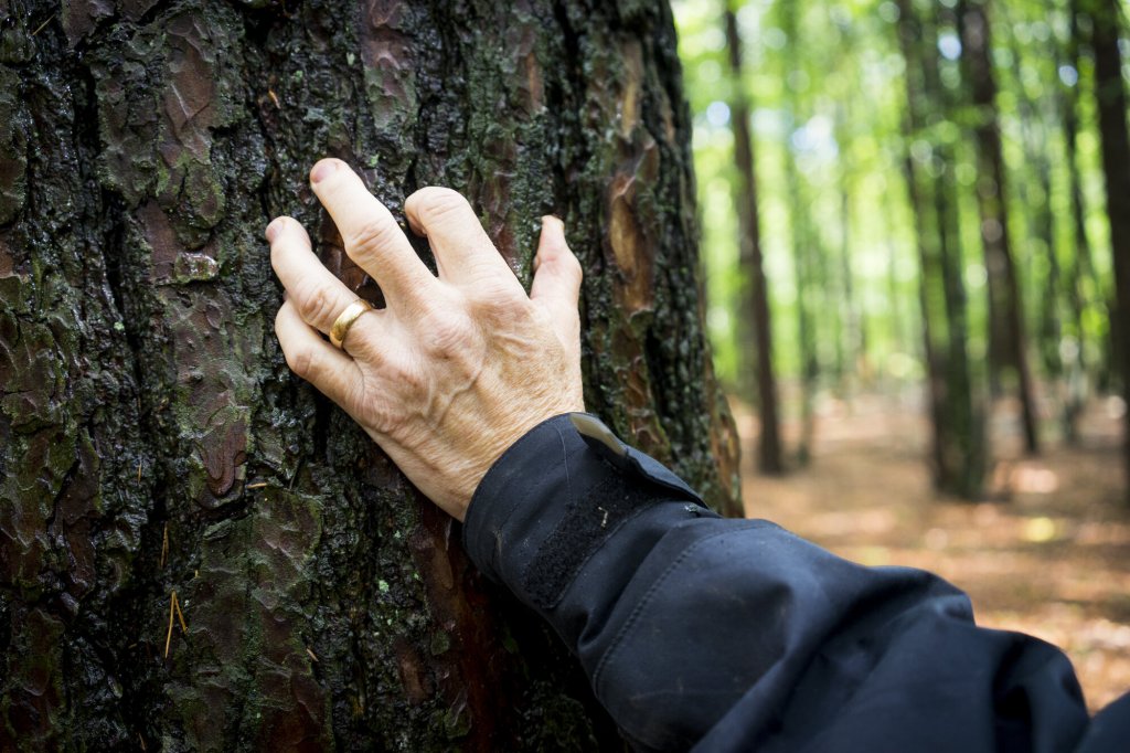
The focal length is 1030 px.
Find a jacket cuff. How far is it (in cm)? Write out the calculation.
Position in the image: (561, 505)
Edges: (475, 563), (640, 453)
Span in pixels = √((640 − 475)² + (563 − 453)²) = 198 px
Physical span ≈ 11.0 cm
Depth = focal length × physical span ÷ span in pixels = 1030 × 11.0 ÷ 198 = 57.2 cm
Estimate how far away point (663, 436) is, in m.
0.724
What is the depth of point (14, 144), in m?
0.586
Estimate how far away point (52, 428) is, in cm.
58.8
